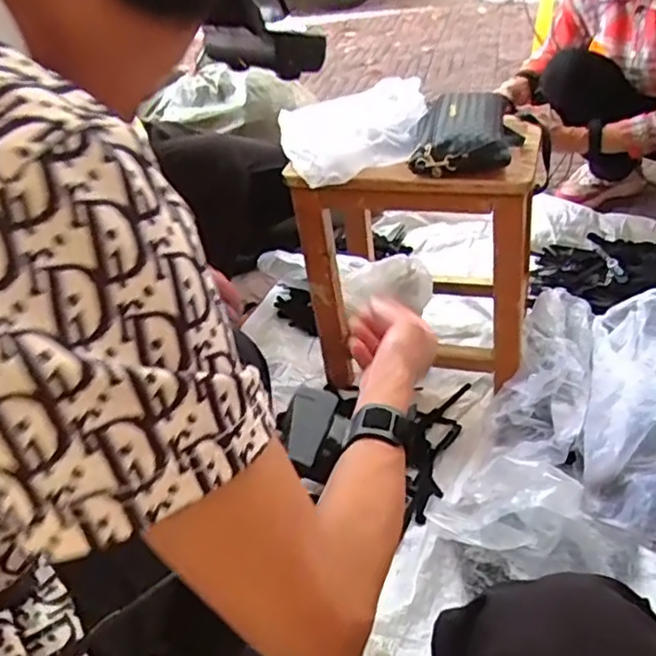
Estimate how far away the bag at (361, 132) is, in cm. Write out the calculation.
Edge pixels: (282, 150), (426, 104)
Actual size ≈ 20.3 cm
Size in the image = √((426 − 282)² + (150 − 104)²) = 151 px
Focal length ≈ 650 px
Depth = focal length × actual size ÷ size in the image = 650 × 20.3 ÷ 151 = 87.4 cm
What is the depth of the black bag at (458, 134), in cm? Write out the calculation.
Edge pixels: (415, 139), (524, 139)
Actual size ≈ 14.4 cm
Size in the image = 524 − 415 = 109 px
Depth = focal length × actual size ÷ size in the image = 650 × 14.4 ÷ 109 = 85.9 cm
